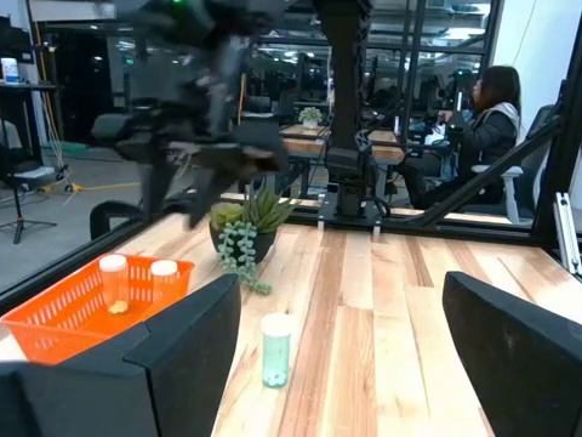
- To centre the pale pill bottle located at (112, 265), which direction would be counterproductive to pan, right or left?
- right
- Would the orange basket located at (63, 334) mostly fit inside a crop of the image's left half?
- yes
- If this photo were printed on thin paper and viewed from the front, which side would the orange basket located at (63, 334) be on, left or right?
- left
